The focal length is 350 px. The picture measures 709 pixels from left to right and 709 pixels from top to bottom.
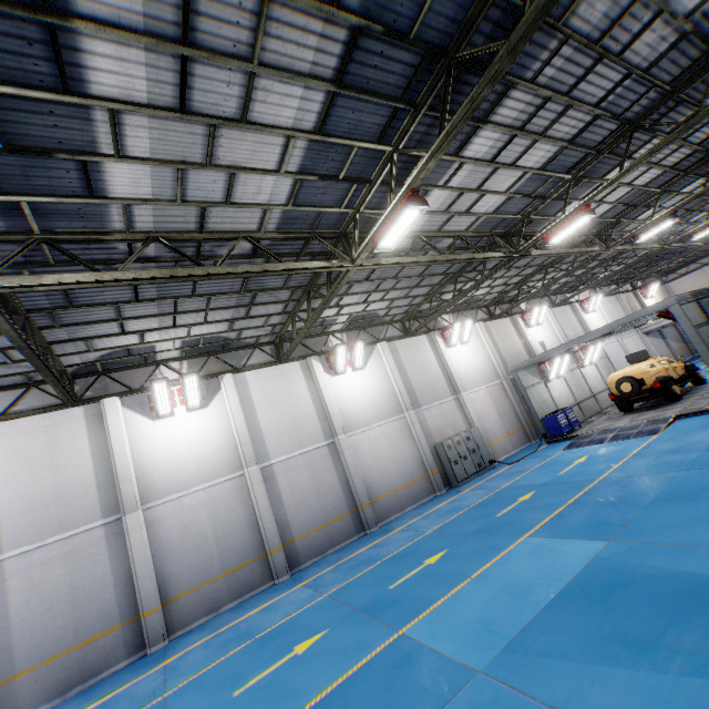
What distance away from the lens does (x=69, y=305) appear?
29.2 feet

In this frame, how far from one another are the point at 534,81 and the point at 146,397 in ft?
48.6

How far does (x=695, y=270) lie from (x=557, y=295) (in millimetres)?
21644

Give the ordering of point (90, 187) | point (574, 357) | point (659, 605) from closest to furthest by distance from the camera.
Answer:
point (659, 605) < point (90, 187) < point (574, 357)

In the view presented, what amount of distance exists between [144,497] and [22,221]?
30.4 feet

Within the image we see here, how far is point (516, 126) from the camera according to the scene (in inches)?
340

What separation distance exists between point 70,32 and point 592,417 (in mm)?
25407

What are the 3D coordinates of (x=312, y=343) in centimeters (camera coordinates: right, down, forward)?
(-201, -51, 1719)

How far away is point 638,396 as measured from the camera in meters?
17.4

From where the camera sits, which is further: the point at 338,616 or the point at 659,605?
the point at 338,616

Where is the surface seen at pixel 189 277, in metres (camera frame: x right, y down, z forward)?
(-3.54, -1.66, 7.64)

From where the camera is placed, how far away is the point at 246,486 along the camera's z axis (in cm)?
1348

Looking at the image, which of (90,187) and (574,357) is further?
(574,357)

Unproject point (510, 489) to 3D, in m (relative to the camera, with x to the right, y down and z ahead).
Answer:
(5.87, 5.08, 13.37)

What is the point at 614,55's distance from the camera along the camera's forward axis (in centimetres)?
758

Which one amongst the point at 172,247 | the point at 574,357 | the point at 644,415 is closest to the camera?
the point at 172,247

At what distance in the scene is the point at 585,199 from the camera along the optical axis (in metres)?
11.5

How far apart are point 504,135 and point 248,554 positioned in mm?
15147

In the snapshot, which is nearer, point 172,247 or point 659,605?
point 659,605

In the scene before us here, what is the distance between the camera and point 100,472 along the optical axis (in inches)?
462

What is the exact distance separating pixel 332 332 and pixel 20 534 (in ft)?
43.0

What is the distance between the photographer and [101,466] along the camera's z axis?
11.8 m

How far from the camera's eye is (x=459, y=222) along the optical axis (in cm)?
1205
